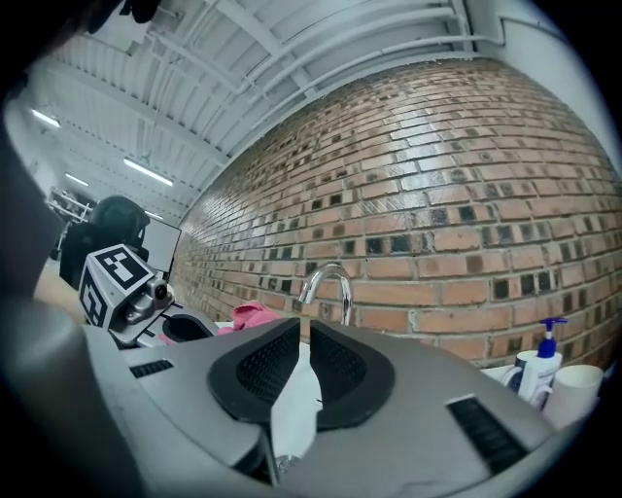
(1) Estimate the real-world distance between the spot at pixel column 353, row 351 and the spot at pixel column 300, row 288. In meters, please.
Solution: 0.416 m.
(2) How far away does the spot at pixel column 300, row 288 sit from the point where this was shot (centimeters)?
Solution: 46.8 cm.
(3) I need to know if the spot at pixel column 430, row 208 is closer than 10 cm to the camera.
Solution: No.
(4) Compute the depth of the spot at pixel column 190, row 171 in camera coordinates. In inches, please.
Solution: 92.1 in.
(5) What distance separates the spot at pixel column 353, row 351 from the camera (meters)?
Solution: 0.063 m.
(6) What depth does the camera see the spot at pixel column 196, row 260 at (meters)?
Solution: 1.257 m.
